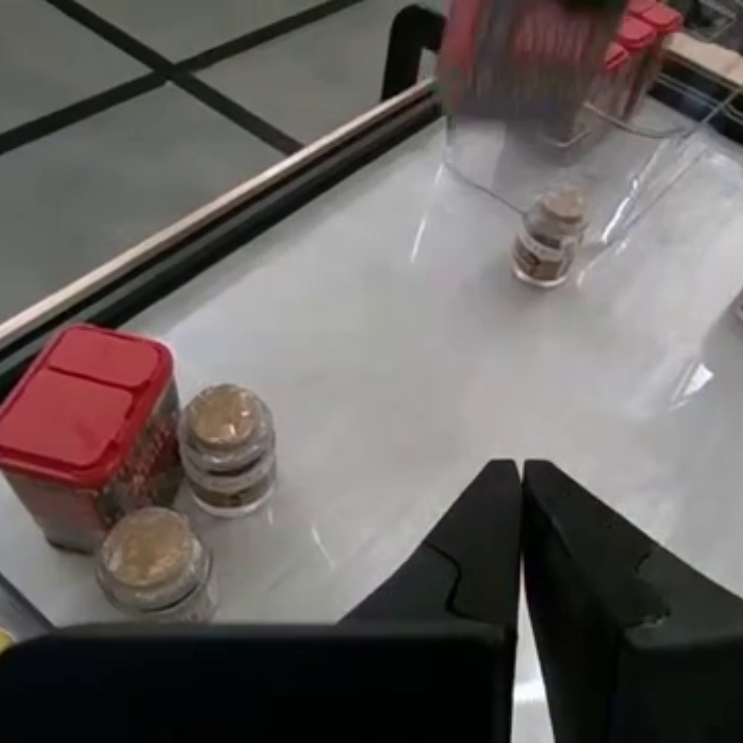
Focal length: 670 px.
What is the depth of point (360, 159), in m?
0.488
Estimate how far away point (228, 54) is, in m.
2.060
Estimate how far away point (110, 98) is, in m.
1.825
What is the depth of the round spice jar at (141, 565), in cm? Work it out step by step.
Actual size ≈ 4.1 cm
Edges: (98, 565), (213, 565)
Size in pixels = 213 - 98 = 115 px
Depth = focal length * actual size / size in pixels = 670 * 4.1 / 115 = 23.9 cm
